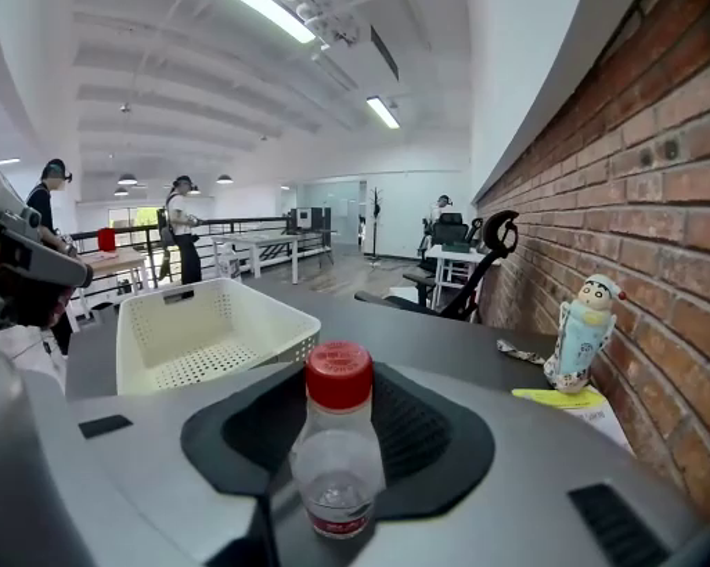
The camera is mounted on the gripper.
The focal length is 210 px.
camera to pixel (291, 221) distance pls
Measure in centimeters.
490.2
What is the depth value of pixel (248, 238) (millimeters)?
2539
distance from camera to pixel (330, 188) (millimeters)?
5438
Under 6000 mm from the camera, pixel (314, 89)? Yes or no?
Yes
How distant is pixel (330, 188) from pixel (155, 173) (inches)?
204.5
